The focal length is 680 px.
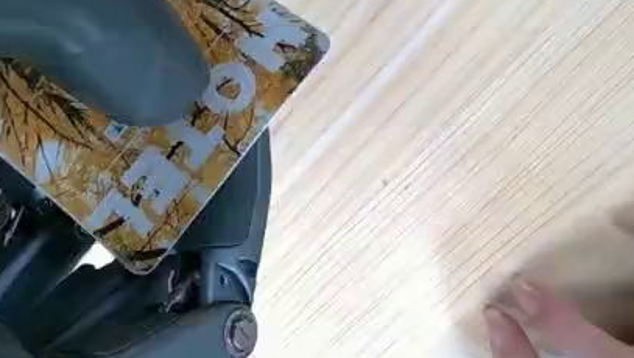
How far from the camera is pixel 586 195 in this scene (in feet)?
0.957

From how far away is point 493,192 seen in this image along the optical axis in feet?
0.910

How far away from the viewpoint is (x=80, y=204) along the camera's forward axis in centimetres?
11.2

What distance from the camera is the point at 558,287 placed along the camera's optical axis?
0.329 metres

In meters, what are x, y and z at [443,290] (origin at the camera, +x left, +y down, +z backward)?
(-0.054, 0.049, -0.312)

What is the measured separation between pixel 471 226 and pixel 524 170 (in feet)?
0.102

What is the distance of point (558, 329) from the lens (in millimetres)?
295

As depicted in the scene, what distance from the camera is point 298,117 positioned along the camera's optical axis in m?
0.229

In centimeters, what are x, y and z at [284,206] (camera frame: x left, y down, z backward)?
(1.3, 1.0, -25.4)

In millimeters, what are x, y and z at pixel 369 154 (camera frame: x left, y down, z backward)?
(-18, -9, -248)

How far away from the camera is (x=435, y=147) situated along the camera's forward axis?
254 millimetres

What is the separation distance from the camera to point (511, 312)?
1.045ft

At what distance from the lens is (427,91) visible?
0.236m

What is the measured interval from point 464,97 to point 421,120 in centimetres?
1.6
